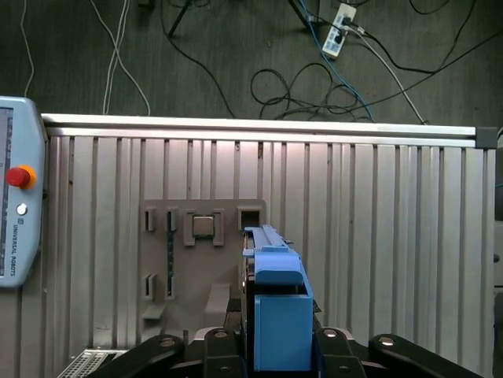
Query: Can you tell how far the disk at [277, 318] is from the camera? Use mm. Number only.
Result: 110
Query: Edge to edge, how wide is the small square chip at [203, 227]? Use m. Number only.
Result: 0.032
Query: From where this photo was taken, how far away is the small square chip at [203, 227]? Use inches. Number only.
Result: 20.1
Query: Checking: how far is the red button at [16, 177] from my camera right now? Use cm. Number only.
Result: 46.0
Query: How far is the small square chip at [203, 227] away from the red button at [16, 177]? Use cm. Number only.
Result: 28.7
